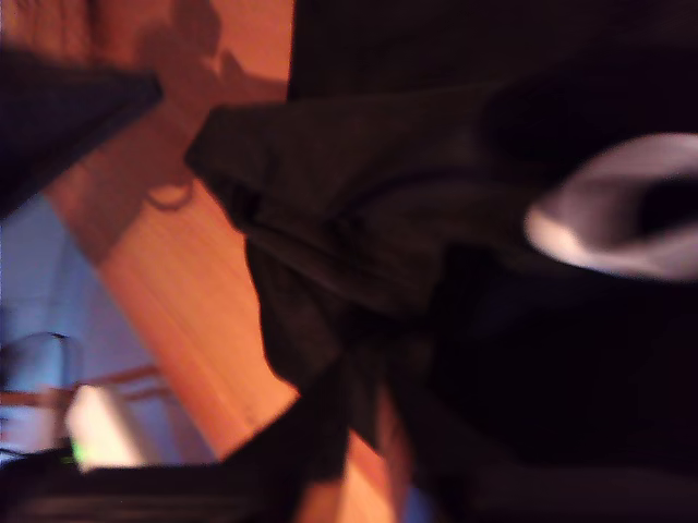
Q1. What distance separates pixel (600, 88) from the camera? [centimeters]
A1. approximately 18cm

Q2. How much further from the camera does the shorts seen at (436, 217) appear to be than pixel (590, 175)? [centimeters]
A2. approximately 5cm

Q3. Find the distance between the shorts seen at (436, 217) and pixel (226, 263). [centimeters]
A3. approximately 17cm

Q4. If you measured straight from pixel (156, 60) to pixel (44, 438) with a ruler, what would you get? [centimeters]
A4. approximately 37cm

Q5. what depth is pixel (44, 438) at
[centimeters]
A5. approximately 47cm

Q6. I need to know which is nearer the camera, pixel (226, 263) or pixel (307, 208).
A6. pixel (307, 208)

Q7. At what distance from the camera does pixel (156, 60) appear? [centimeters]
A7. approximately 40cm

Q8. Depth of pixel (512, 123) from the viewer? [centimeters]
A8. approximately 20cm

